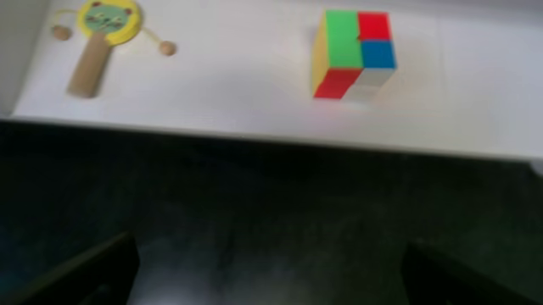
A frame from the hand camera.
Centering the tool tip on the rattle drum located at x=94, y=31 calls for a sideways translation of 15.0 cm to the left.
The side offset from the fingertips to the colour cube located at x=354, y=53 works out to 5.7 cm to the right.
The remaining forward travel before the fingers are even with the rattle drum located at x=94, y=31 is 17.6 cm.
